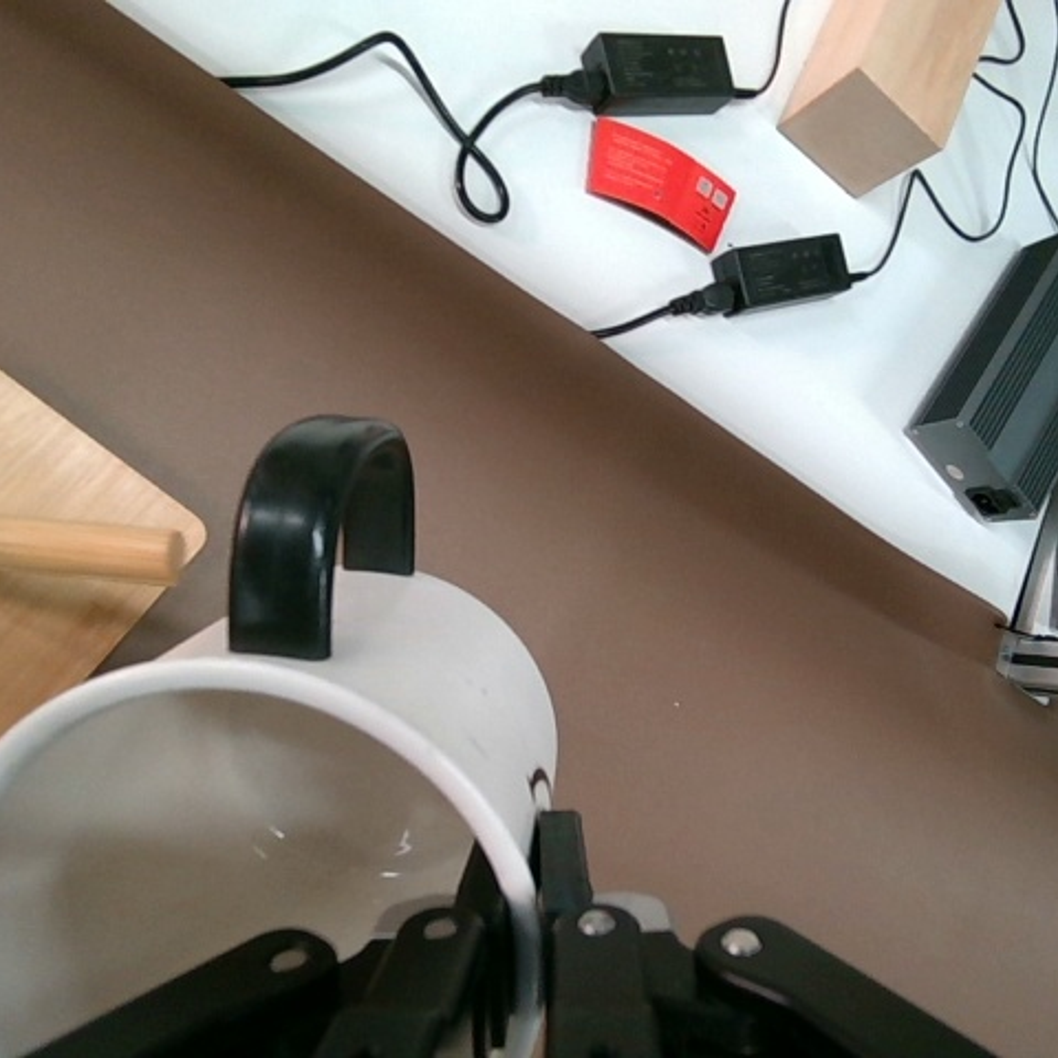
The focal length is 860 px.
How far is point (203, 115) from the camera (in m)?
0.476
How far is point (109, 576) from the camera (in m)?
0.157
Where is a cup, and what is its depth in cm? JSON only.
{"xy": [305, 770], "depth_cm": 19.7}
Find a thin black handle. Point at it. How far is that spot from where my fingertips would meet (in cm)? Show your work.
Where the fingertips would meet: pixel (535, 861), depth ≈ 16.4 cm
Thin black handle: pixel (333, 479), depth ≈ 12.6 cm
Ahead = object depth - fingertip depth = 12.6 - 16.4 = -3.8 cm
Right of the fingertips ≈ -2.7 cm
Down from the fingertips ≈ -7.1 cm
Total distance = √(ahead² + right² + down²) = √((-3.8)² + (-2.7)² + (-7.1)²) = 8.5 cm
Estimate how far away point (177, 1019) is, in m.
0.097
